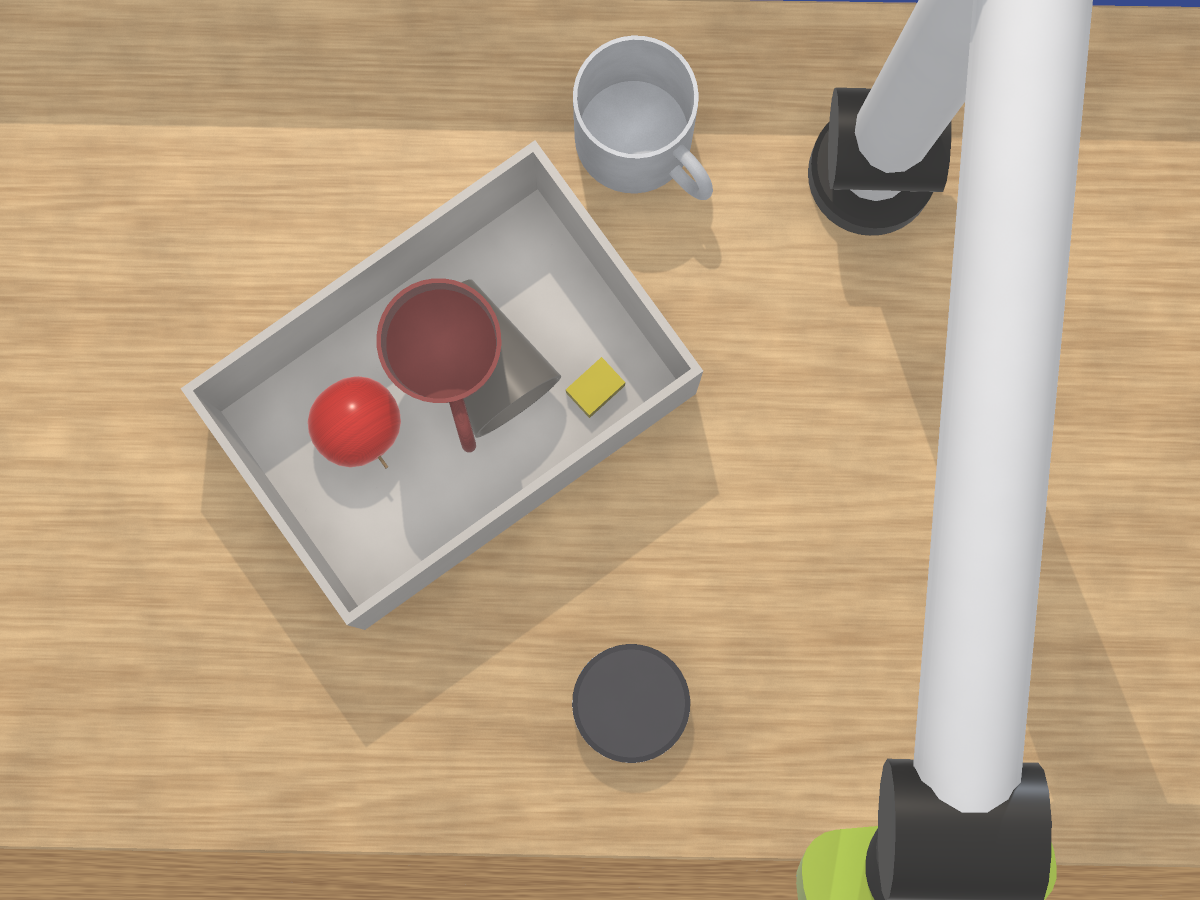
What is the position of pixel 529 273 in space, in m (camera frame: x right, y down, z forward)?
(-0.053, -0.132, 1.685)

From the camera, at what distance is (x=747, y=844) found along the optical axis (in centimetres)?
164.3

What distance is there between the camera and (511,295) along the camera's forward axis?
5.522 ft

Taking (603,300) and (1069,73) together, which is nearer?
(1069,73)

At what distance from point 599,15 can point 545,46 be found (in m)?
0.047

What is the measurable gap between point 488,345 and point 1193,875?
135.2cm

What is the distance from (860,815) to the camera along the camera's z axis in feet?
5.398

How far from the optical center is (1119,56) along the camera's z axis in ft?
5.596

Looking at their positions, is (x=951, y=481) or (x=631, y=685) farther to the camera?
(x=631, y=685)

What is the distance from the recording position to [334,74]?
5.591 feet

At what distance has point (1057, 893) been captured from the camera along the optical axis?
101.17 inches

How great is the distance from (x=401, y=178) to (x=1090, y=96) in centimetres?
52.2

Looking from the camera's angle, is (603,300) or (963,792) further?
(603,300)

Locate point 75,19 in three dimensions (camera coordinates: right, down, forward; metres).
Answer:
(-0.396, -0.325, 1.709)

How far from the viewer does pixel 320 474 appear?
1669mm

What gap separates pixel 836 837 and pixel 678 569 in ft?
1.311

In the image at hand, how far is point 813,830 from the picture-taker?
1.644 meters

